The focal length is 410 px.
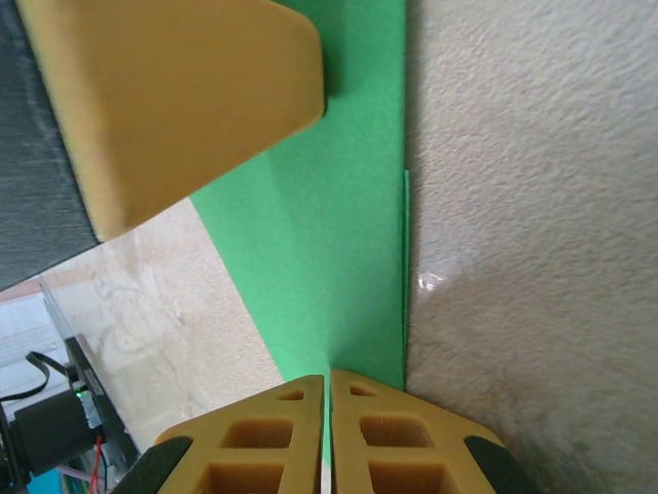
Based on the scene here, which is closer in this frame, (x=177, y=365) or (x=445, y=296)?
(x=445, y=296)

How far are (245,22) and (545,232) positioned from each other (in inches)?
1.89

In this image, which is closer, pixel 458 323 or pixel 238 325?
pixel 458 323

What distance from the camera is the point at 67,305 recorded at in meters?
0.442

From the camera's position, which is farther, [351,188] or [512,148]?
[351,188]

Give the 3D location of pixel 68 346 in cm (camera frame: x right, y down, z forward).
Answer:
(-28.9, 11.4, 44.9)

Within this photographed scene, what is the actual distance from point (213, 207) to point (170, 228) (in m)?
0.043

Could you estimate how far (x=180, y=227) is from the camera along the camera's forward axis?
144mm

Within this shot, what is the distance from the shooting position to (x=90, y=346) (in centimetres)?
38.4

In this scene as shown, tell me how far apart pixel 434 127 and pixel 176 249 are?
0.119 metres

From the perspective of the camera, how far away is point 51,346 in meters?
0.661

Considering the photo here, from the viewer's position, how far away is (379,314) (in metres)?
0.077

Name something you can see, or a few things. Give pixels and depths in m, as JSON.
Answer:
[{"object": "green sheet", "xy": [329, 206], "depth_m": 0.079}]

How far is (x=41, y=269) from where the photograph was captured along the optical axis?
5.1cm

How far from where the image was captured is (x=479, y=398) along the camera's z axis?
0.219ft

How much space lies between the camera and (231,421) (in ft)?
0.229

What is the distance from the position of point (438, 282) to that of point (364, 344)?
0.024 m

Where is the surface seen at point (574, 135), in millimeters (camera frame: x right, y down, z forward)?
(29, -13, 48)
